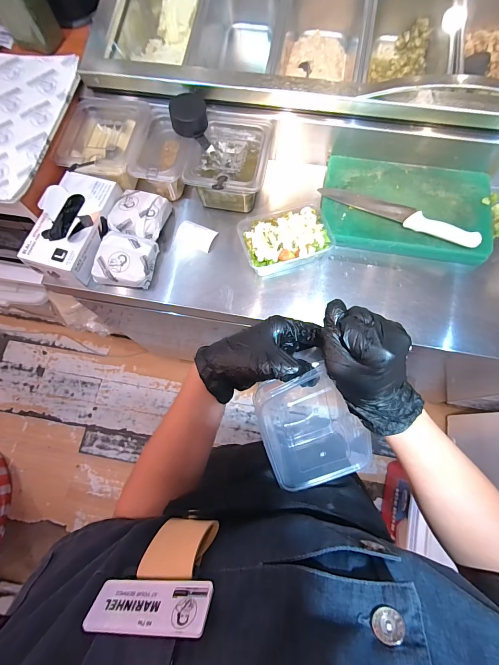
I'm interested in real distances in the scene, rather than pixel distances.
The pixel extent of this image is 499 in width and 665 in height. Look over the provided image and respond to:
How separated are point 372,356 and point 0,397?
60.82 inches

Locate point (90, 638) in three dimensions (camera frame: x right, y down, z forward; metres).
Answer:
(-0.091, 0.175, 0.176)

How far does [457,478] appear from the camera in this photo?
28.4cm

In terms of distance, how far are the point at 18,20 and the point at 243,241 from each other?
0.61 m

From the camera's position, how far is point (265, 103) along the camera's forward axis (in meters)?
0.60

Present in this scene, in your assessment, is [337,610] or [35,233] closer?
[337,610]

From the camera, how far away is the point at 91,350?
1.32 m

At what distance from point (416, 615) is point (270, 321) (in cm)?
23.0

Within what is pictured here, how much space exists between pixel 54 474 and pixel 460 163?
158.7cm

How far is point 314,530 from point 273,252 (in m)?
0.45

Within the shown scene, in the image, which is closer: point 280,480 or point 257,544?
point 257,544

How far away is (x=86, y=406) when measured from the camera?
4.160 feet

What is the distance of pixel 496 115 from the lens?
0.55 m

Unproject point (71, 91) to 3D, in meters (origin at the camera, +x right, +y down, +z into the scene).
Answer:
(-0.350, -0.474, 0.608)

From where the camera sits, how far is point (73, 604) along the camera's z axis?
0.609ft

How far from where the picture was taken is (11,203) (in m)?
0.53

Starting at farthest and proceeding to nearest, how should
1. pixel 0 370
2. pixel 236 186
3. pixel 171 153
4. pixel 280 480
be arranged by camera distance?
pixel 0 370 > pixel 171 153 > pixel 236 186 > pixel 280 480

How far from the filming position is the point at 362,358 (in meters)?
0.25

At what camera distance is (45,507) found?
1148mm

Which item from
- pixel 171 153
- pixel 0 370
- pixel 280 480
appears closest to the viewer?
pixel 280 480

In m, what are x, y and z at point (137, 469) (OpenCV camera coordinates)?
(-0.121, 0.149, 0.335)

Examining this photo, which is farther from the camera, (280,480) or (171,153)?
(171,153)

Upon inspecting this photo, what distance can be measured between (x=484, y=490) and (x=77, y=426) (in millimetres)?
1341
